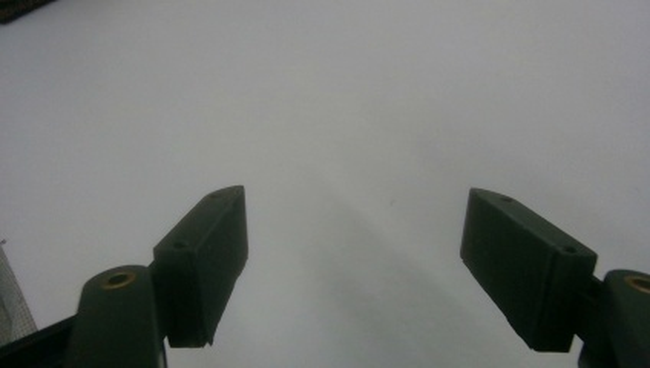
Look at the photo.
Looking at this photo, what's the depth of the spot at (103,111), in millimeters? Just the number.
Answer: 242
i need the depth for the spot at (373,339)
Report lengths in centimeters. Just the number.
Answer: 15.4
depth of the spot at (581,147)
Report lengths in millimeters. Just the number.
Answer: 197
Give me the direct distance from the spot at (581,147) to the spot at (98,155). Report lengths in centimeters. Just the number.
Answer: 30.6
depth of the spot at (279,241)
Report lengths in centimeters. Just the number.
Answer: 18.2
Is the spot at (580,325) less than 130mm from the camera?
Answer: Yes.
